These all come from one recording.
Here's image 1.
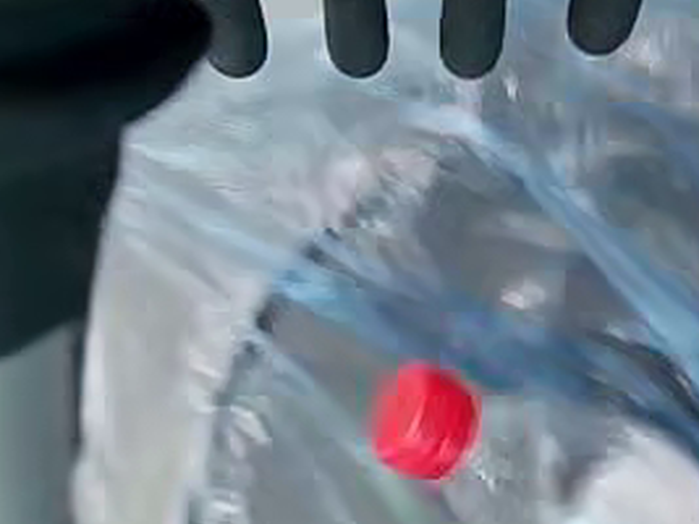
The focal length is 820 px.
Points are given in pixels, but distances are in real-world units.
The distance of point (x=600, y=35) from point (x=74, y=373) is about 14 centimeters.
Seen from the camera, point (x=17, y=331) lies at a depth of 11 centimeters.
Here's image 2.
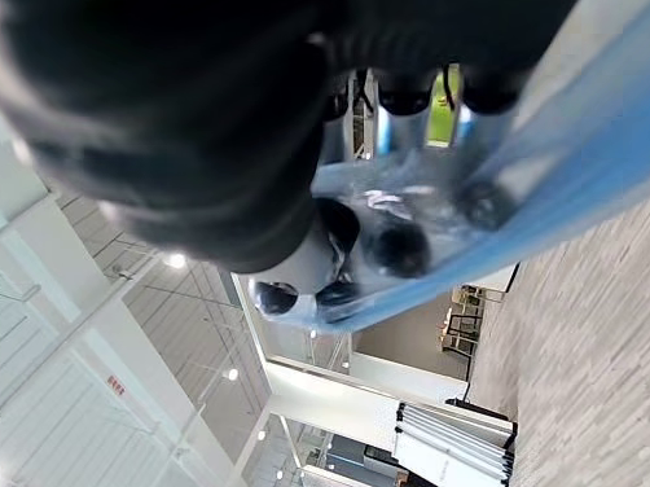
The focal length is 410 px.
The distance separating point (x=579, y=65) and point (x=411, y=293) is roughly 6 centimeters.
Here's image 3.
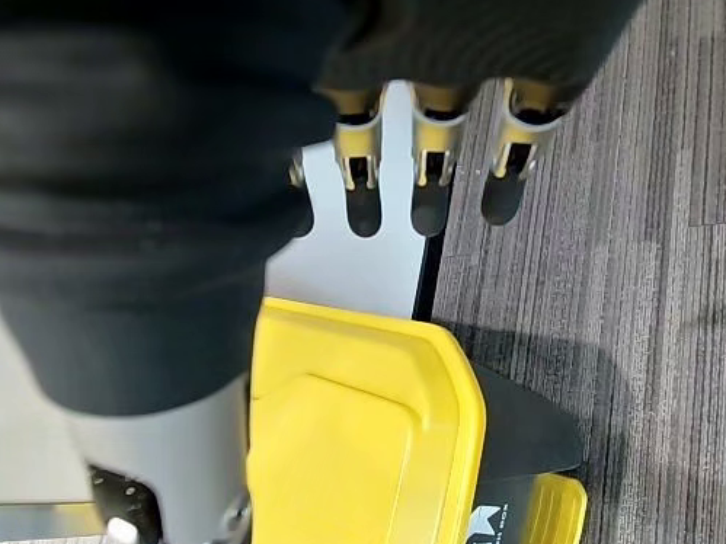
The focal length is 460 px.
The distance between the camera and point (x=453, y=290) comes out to 79 centimeters.
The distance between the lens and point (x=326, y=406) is 34 centimeters.
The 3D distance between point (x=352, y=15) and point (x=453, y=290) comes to 75 centimeters.
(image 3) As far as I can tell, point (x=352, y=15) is 6 centimeters from the camera.
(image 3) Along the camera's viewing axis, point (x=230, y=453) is 8 centimeters out.
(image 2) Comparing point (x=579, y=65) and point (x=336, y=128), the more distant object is point (x=336, y=128).
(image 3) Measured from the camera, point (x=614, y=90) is 73 centimeters away.
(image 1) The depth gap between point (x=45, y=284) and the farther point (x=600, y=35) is 10 centimeters.
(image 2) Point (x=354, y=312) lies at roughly 10 centimeters from the camera.
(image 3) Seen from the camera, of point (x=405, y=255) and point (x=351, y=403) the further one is point (x=405, y=255).
